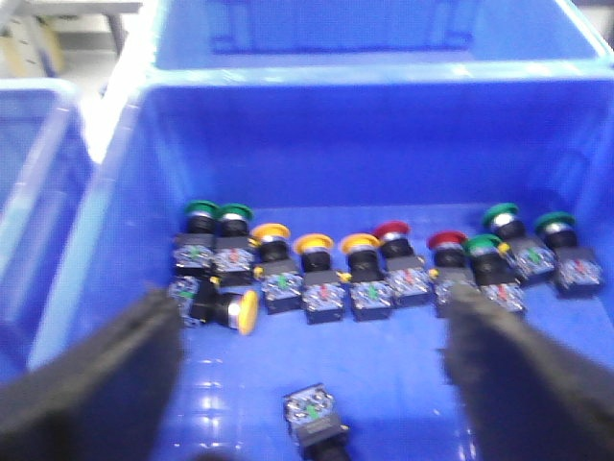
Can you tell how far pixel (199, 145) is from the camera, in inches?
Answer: 17.1
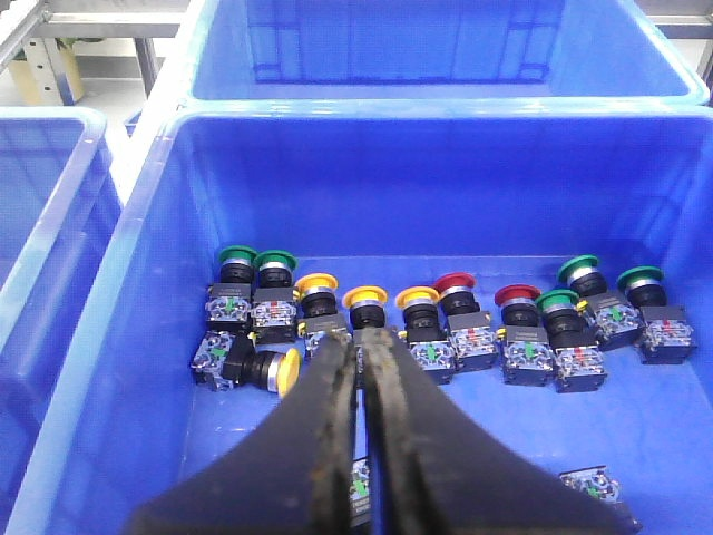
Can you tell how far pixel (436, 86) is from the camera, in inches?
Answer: 27.7
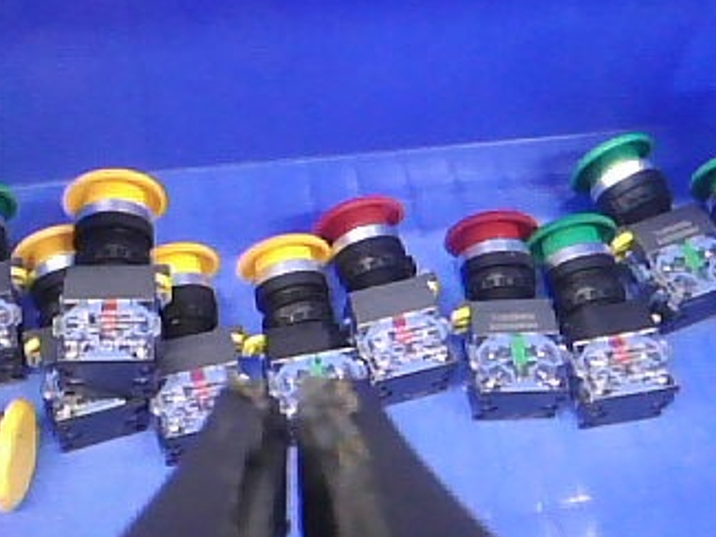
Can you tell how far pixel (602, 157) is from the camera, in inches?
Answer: 17.9
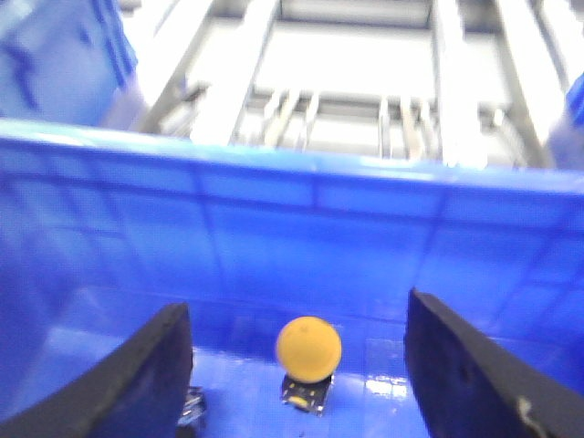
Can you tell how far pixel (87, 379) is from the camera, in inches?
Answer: 3.1
